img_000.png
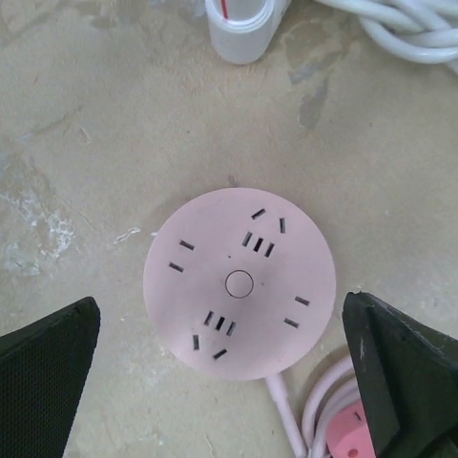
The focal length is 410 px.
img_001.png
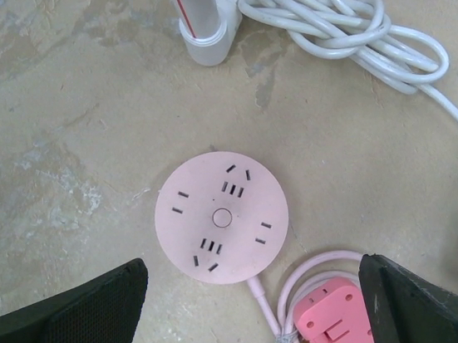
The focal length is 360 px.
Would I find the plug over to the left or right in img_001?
right
